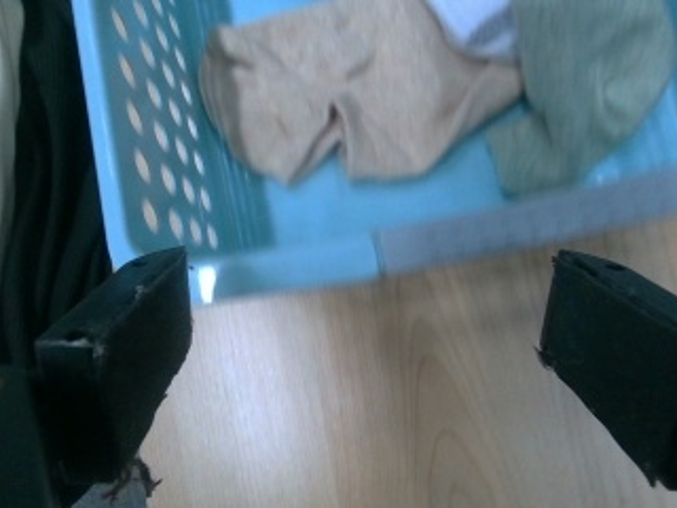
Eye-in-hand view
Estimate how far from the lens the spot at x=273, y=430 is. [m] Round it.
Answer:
Approximately 0.19 m.
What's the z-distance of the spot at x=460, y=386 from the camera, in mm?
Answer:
Approximately 185 mm.
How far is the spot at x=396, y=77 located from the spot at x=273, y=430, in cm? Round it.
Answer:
Approximately 15 cm.
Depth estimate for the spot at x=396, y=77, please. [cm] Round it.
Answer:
Approximately 19 cm.
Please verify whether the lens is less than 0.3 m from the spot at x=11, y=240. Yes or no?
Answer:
Yes.
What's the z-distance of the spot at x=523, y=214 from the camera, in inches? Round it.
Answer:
Approximately 4 in.
